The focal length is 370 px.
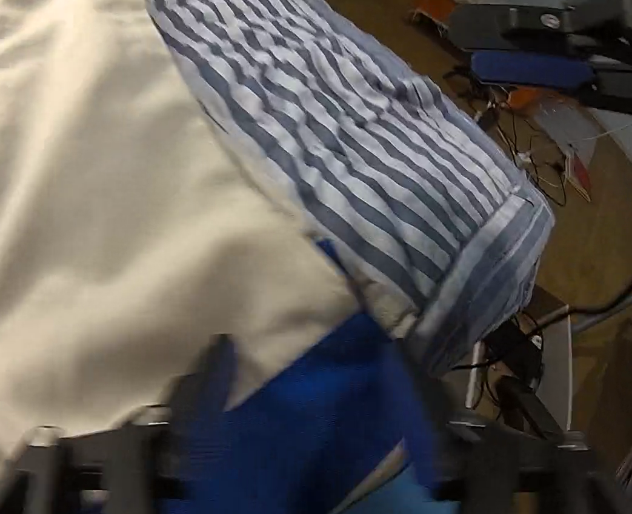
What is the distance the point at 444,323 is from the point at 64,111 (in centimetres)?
23.0

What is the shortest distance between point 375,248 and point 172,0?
287mm

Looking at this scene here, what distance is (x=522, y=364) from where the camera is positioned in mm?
589

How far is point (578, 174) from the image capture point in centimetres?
132.0

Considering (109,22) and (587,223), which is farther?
(587,223)

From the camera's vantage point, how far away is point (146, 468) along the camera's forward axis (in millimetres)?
57

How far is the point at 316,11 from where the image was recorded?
0.332 meters

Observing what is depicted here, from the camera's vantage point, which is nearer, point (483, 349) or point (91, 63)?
point (91, 63)

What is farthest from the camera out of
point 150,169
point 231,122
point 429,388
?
point 231,122

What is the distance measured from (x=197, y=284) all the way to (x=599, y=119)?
322.3 cm

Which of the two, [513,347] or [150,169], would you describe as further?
[513,347]

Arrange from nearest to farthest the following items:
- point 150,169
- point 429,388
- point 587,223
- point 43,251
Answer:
point 429,388 < point 43,251 < point 150,169 < point 587,223

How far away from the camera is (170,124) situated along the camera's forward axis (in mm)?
171

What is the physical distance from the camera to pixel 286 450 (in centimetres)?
11.7

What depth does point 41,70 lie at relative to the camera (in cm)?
16.1

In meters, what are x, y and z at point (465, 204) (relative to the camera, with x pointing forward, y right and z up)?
(0.232, 0.100, 0.035)

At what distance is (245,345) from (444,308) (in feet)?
0.349

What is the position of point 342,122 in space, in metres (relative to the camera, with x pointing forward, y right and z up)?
(0.237, 0.018, 0.090)

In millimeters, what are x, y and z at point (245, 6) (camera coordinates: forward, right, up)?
(291, -65, 240)

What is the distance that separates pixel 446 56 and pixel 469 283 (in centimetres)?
158.5

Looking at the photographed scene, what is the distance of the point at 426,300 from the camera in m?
0.182

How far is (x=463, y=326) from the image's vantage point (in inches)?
7.65

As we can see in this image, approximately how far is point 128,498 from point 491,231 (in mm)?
241
